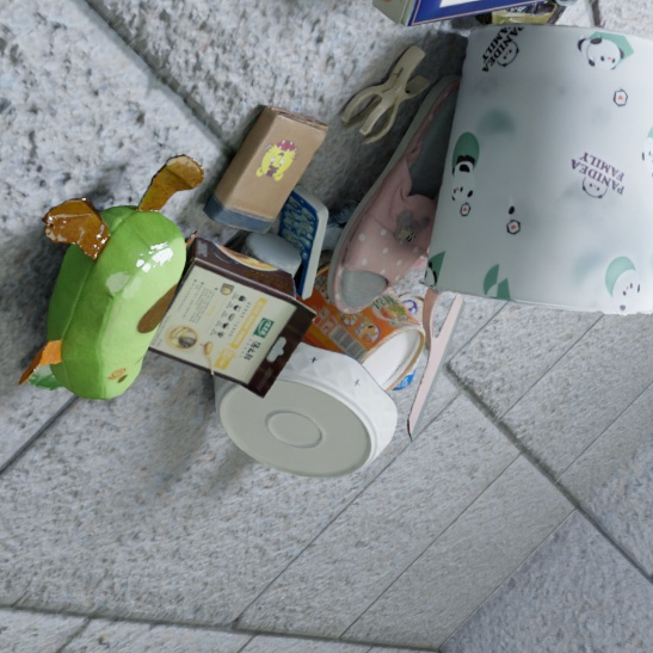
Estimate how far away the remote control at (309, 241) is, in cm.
108.6
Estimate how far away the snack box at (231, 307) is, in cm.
102.1
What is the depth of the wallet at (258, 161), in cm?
98.8
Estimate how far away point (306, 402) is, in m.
1.15
